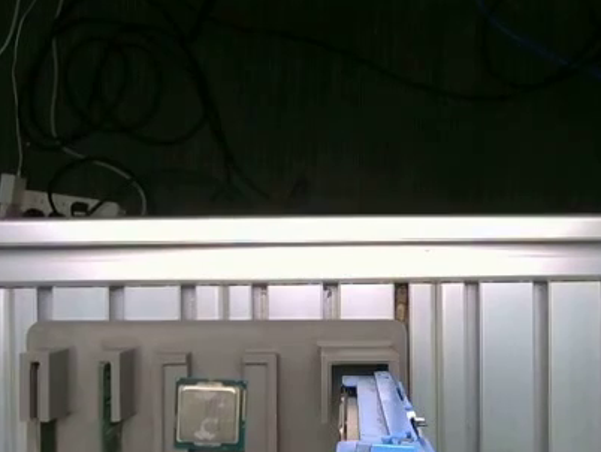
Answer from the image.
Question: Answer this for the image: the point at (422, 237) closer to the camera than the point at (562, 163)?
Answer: yes

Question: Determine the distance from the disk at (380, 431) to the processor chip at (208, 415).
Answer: 16 cm

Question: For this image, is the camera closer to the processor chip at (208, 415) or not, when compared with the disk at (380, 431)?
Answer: no

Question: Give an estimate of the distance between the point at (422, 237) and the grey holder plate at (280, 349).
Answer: 10 cm

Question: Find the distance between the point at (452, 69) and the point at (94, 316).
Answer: 102 cm

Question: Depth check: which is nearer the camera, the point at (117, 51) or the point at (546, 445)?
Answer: the point at (546, 445)

